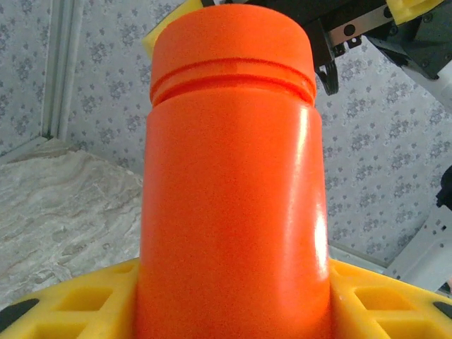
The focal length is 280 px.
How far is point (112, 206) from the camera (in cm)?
57.4
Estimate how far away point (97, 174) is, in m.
0.632
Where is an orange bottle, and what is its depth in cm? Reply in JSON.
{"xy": [234, 254], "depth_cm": 5.7}
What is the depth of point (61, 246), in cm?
45.9
